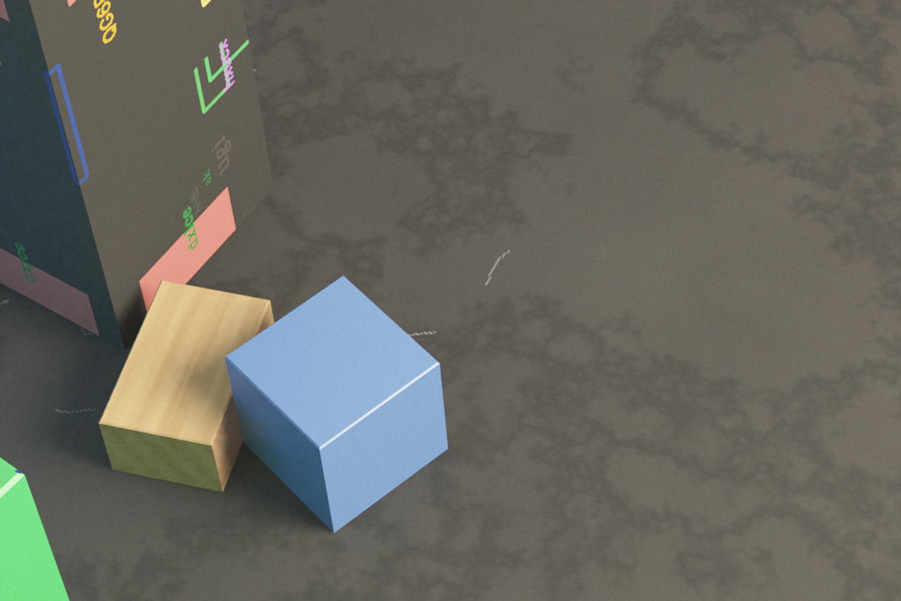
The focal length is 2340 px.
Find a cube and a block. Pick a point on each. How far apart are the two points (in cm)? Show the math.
Cube: at (338, 402), depth ≈ 62.6 cm
Block: at (182, 387), depth ≈ 65.4 cm
Gap in the image plane ≈ 4.5 cm
Depth gap = 65.4 − 62.6 = 2.8 cm
Distance = √(gap in the image plane² + depth gap²) = √(4.5² + 2.8²) = 5.3 cm
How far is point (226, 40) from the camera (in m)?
0.667
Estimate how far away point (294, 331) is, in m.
0.641
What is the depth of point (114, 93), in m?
0.629
